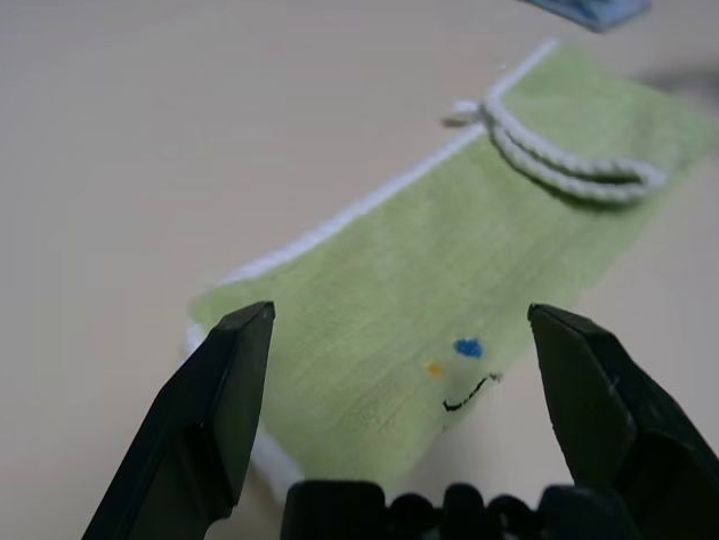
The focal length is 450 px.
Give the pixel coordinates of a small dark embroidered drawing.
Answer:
(465, 391)

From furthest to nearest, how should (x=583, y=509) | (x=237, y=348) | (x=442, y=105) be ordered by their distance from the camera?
(x=442, y=105), (x=237, y=348), (x=583, y=509)

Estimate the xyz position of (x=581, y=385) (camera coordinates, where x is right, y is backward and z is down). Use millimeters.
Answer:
(46, -93, 24)

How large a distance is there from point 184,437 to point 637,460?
2.92 inches

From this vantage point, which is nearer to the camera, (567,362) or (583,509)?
(583,509)

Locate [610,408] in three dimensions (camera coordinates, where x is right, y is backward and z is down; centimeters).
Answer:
(4.6, -8.2, 2.5)

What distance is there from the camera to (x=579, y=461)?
92 millimetres

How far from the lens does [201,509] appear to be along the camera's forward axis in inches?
3.06

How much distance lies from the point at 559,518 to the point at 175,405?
60 mm

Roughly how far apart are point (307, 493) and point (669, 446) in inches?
2.25

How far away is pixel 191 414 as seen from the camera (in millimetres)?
72

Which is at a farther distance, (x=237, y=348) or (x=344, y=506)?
(x=237, y=348)

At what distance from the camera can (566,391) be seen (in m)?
0.099

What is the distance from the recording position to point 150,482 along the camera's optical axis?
0.062 meters

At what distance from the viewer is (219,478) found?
79 millimetres

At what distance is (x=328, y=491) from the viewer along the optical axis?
6.5cm

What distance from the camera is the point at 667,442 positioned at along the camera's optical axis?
0.071 m
